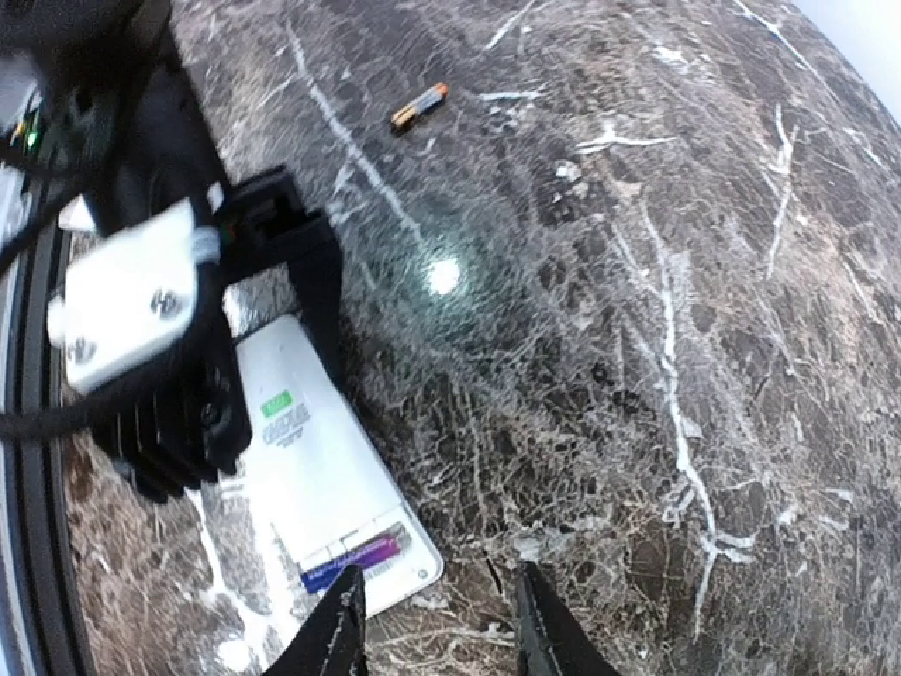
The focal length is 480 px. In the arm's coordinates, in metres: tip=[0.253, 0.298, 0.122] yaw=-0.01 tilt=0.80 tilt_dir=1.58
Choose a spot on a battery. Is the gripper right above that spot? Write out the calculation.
Battery: pixel (432, 97)
Going straight down, the gripper lands at: (446, 546)
Offset right in the picture ≈ -0.006 m
Offset up in the picture ≈ 0.252 m
Picture right, in the arm's axes = (cos(yaw), sin(yaw)) = (cos(-0.01), sin(-0.01)) = (1.000, -0.010)
Picture up, in the arm's axes = (-sin(yaw), cos(yaw)) = (0.010, 1.000)
Move = offset right * picture right + offset up * picture up = -0.006 * (1.000, -0.010) + 0.252 * (0.010, 1.000) = (-0.003, 0.252) m
Target = tip + move = (0.253, 0.298) + (-0.003, 0.252) = (0.250, 0.550) m
Distance to move = sqrt((-0.003)^2 + 0.252^2) = 0.252 m
Lined up (within 0.02 m)? 0.252 >= 0.02, so no
